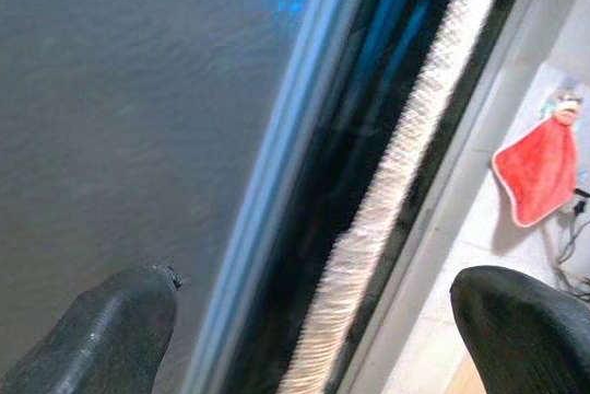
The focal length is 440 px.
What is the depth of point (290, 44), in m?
0.104
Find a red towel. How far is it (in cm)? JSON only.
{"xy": [535, 173], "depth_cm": 106.7}
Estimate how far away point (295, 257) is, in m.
0.115
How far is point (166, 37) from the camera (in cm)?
9.8
